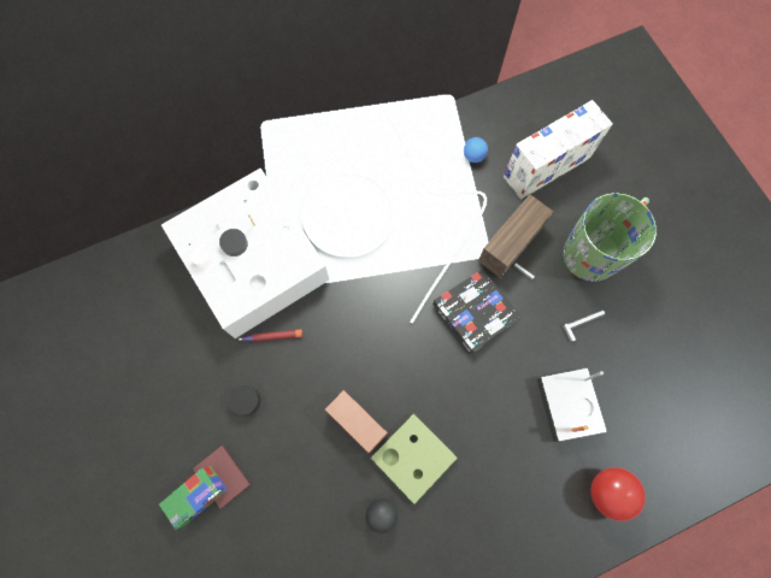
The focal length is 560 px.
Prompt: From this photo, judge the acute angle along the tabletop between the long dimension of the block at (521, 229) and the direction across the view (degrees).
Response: Around 49°

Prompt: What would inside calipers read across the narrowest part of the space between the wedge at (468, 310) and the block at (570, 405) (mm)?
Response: Around 86 millimetres

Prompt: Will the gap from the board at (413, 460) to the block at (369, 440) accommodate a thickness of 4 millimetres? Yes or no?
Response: Yes

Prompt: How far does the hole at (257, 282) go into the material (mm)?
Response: Around 14 millimetres

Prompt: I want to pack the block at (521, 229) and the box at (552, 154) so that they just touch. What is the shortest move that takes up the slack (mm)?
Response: Around 17 millimetres

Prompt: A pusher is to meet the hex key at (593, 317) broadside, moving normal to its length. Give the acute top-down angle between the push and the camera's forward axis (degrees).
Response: Around 22°

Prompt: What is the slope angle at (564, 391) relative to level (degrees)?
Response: Around 0°

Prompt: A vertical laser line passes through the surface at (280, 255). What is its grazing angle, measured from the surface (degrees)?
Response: Around 90°

